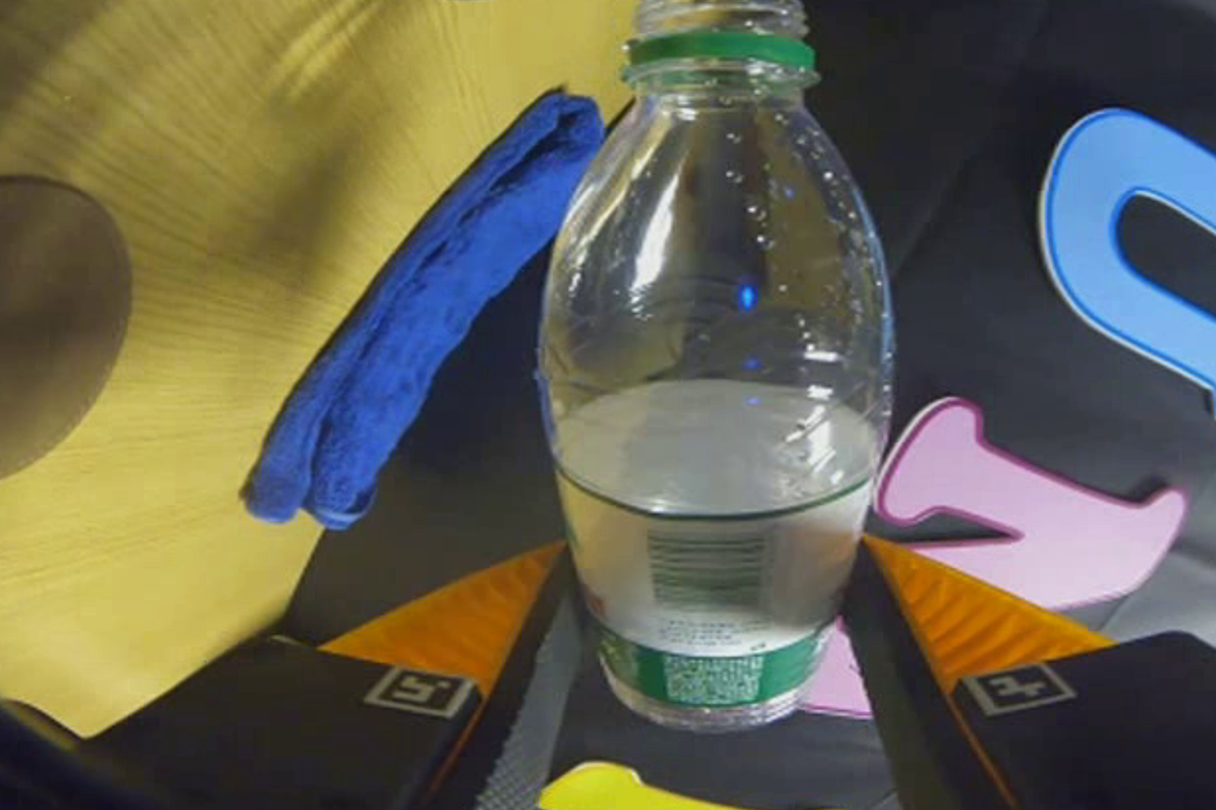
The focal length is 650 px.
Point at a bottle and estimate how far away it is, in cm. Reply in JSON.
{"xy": [715, 352], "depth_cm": 9.8}
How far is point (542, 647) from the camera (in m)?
0.10
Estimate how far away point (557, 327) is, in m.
0.11
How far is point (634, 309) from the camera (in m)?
0.10
